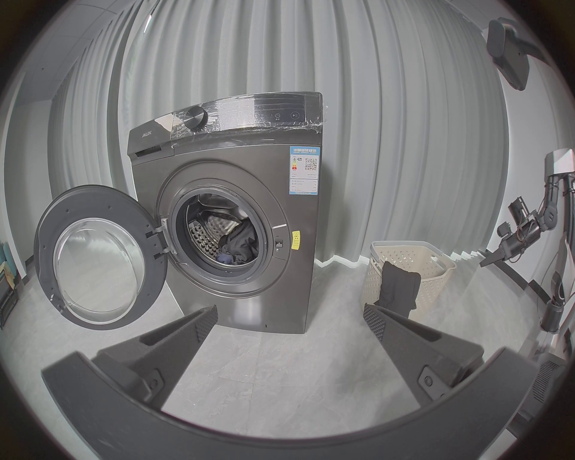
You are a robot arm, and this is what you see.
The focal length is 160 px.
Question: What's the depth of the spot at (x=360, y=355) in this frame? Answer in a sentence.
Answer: The photo places the spot at (x=360, y=355) at a depth of 49 cm.

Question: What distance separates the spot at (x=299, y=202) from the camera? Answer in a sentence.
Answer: The spot at (x=299, y=202) appears at a camera distance of 37 cm.

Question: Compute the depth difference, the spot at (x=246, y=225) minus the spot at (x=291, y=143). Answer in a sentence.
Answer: Along the optical axis, the spot at (x=246, y=225) is offset behind the spot at (x=291, y=143) by 34 cm.

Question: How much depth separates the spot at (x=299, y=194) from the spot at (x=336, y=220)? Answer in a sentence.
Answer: Along the optical axis, the spot at (x=336, y=220) is offset behind the spot at (x=299, y=194) by 64 cm.

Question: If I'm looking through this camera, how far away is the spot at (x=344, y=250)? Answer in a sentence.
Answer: The spot at (x=344, y=250) is at a depth of 111 cm.

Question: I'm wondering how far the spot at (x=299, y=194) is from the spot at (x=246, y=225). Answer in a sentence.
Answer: The real-world distance between the spot at (x=246, y=225) and the spot at (x=299, y=194) is approximately 36 cm.

